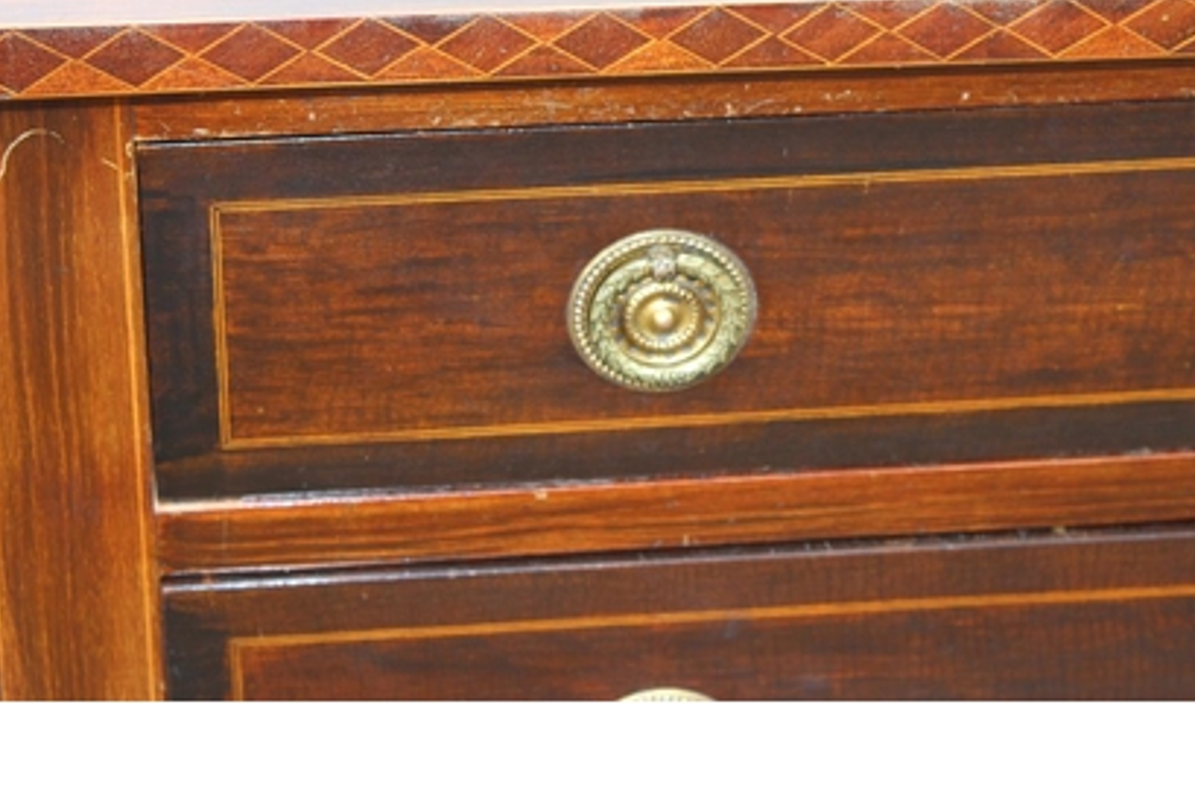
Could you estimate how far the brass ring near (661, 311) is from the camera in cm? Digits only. 93.2
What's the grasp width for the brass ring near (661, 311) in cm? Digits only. 4.9
